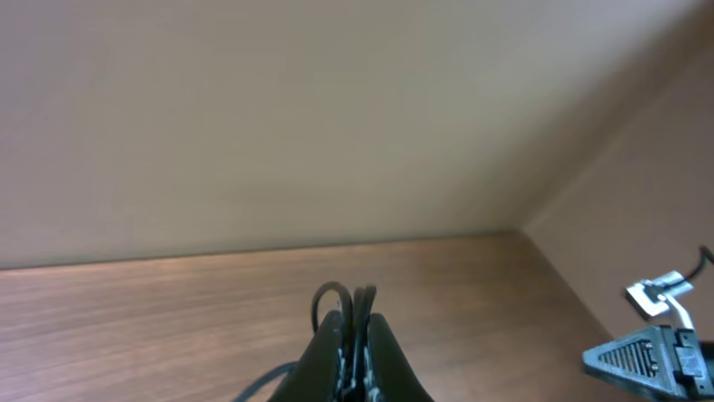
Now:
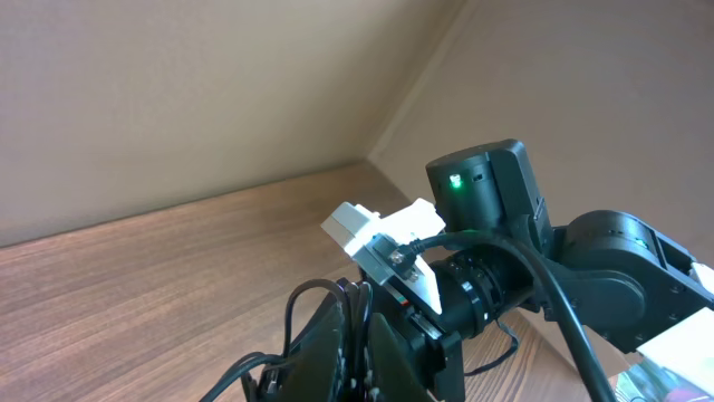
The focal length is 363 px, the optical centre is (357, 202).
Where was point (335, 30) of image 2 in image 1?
[521, 113]
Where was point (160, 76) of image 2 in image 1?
[379, 142]
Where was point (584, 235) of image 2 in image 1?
moved
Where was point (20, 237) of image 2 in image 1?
[256, 246]
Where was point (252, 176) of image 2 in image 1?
[418, 230]
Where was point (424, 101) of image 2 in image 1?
[597, 182]
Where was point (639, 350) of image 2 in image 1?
out of view
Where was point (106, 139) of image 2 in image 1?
[330, 184]
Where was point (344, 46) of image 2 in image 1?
[526, 126]
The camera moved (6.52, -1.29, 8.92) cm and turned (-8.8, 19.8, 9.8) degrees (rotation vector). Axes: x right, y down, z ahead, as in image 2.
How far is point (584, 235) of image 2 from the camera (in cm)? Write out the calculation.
Match in image 1: it moved, so can't triangulate
Depth by eye ≈ 23.7 cm
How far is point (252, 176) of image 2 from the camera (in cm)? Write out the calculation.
Match in image 1: (418, 230)
Lens distortion: small
Corrected for the turn = (418, 230) rotated by (8.8, -19.8, -9.8) degrees = (291, 174)
Disparity in x = 291 - 252 = 39 px
Pixels from centre = 291 - 357 = -66 px
Depth = (focal length · move right - pixels from centre · move ahead) / disparity = (363 · 6.52 - (-66) · 8.92) / 39 = (2366.76 - (-588.72)) / 39 = 2955.48 / 39 = 75.8 cm
